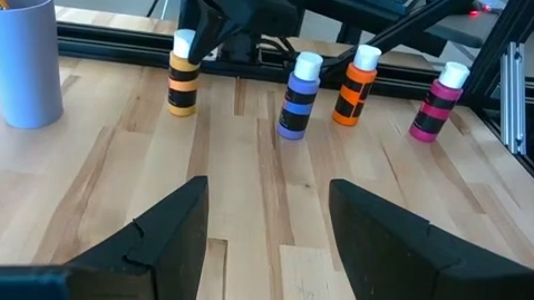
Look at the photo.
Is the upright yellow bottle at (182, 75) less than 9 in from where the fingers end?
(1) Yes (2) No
2

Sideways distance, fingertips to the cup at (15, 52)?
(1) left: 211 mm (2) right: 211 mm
1

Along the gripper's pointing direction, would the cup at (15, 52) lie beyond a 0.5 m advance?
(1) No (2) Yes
1

